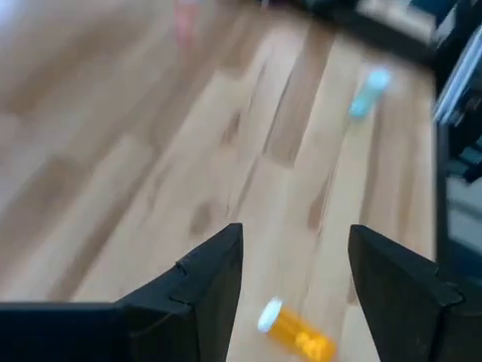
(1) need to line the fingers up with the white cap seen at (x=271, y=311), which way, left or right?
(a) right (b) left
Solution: (b)
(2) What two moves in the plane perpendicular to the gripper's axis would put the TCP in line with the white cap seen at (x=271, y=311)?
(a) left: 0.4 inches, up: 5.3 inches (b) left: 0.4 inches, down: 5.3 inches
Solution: (b)
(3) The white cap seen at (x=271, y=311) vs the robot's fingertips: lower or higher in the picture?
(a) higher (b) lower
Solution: (b)
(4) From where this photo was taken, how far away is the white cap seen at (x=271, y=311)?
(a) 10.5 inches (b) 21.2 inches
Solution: (a)
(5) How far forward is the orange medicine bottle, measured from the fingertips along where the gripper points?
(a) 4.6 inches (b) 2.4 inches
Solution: (a)
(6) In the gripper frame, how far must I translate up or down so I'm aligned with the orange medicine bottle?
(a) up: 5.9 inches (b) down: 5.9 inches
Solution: (b)
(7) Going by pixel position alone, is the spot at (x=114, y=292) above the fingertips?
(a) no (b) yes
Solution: (a)
